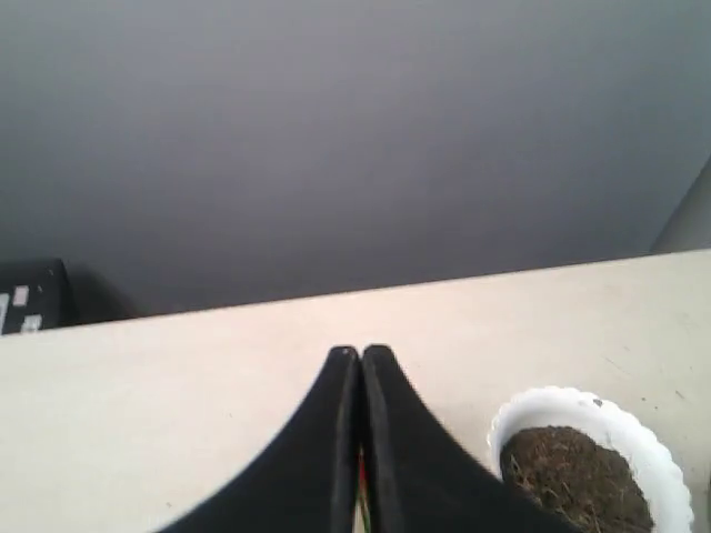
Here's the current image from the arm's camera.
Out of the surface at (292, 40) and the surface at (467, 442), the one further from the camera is the surface at (292, 40).
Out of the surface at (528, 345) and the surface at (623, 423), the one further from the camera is the surface at (528, 345).
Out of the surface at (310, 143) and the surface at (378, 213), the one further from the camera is the surface at (378, 213).
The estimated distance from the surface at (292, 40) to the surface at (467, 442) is 471 millimeters.
